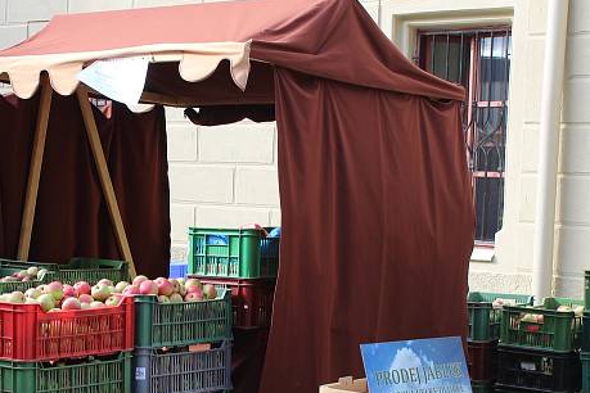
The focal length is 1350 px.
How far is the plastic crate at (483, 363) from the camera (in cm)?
909.4
